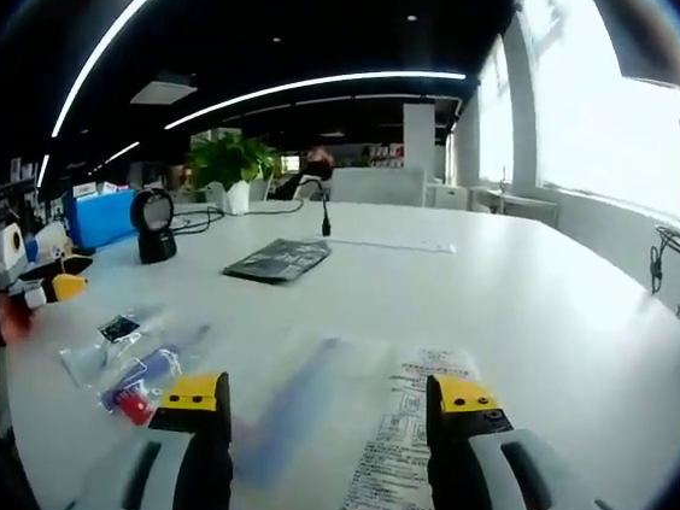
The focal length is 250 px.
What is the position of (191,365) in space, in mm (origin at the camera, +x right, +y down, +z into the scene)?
(-114, 85, 159)

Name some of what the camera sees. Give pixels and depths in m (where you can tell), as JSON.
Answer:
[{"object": "black scanner", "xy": [154, 223], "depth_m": 0.377}, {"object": "sheet goods", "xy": [353, 434], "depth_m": 0.118}, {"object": "white desk", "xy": [564, 320]}, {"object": "dark flat pouch", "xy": [279, 261], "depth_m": 0.373}, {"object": "small clear packet", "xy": [136, 362]}]

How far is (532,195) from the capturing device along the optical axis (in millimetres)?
1607

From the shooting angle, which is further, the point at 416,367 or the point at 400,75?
the point at 400,75

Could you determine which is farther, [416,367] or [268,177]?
[268,177]

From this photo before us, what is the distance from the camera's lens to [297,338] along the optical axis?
0.210 meters

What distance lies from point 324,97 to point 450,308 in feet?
17.463

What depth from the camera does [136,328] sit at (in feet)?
0.619

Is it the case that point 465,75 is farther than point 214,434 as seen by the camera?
Yes

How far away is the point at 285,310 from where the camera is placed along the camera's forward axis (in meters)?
0.253

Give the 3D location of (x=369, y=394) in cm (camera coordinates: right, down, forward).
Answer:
(1.9, 9.1, 14.8)

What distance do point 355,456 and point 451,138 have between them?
629.1cm

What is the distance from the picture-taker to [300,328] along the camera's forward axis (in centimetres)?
22.4

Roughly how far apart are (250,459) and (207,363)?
92mm

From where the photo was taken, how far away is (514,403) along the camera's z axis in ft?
0.396

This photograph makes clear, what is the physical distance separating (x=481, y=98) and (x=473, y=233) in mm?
3903

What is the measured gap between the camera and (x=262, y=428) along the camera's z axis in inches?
4.71

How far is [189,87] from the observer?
2.815 meters
